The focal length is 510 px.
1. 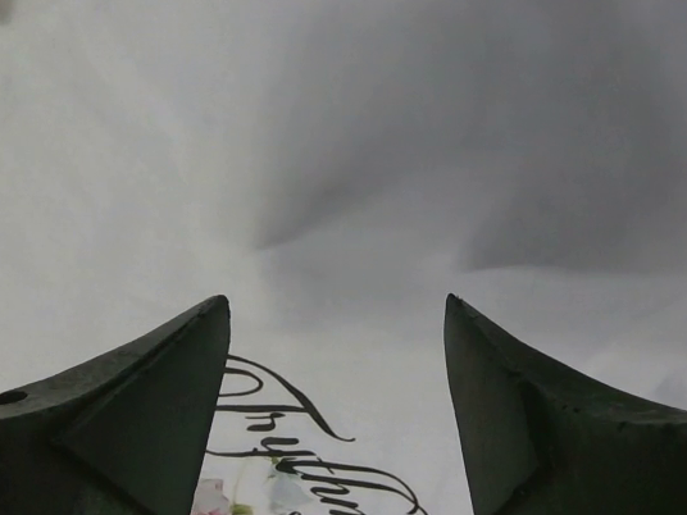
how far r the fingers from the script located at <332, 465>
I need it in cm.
The script located at <332, 465> lies roughly 10.3cm from the fingertips.
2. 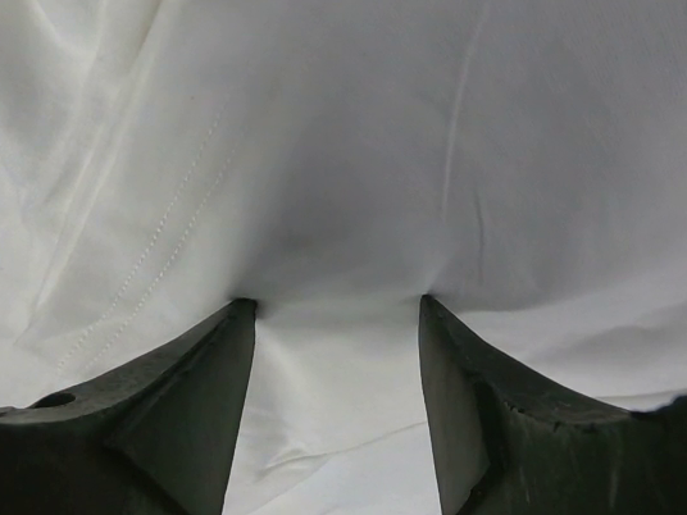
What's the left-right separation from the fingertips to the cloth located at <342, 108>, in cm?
The sideways correction needed to align the end effector with the cloth located at <342, 108> is 0.3cm right.
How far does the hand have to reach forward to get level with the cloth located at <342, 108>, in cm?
Looking down the gripper's axis, the fingertips are behind the cloth located at <342, 108> by 1.4cm.
